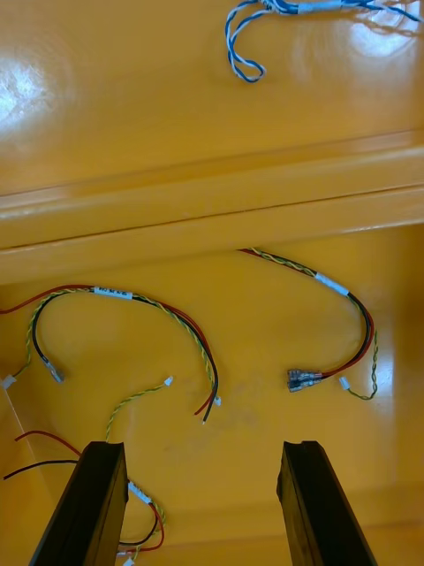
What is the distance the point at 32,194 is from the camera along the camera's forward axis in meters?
0.191

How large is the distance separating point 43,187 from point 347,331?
8.07 inches

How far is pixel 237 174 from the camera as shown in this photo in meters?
0.133

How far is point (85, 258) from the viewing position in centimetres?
14.3

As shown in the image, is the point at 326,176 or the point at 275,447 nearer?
the point at 326,176

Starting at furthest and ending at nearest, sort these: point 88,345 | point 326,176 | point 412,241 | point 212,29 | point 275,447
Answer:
point 275,447, point 88,345, point 412,241, point 212,29, point 326,176

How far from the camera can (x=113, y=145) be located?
18.8cm

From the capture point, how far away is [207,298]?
0.714 feet

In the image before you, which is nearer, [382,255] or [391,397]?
[382,255]

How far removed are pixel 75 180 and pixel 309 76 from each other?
0.136m

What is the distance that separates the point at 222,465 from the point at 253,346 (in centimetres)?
10.6

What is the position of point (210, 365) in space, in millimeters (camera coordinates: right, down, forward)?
(4, 55, 230)

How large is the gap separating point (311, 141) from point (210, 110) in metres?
0.056

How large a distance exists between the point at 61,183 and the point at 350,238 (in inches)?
6.68

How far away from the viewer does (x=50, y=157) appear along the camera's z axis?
190 mm

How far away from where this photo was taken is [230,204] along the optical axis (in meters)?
0.136

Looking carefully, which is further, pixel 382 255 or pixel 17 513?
pixel 17 513

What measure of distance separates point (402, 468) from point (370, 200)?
0.777 feet

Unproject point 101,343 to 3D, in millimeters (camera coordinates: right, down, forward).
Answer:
(-68, 40, 228)

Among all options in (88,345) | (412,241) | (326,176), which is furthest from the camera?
(88,345)

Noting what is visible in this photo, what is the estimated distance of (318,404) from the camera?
0.245 metres

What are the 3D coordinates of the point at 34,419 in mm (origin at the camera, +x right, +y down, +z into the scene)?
(-122, 99, 249)

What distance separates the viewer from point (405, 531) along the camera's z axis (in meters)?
0.284
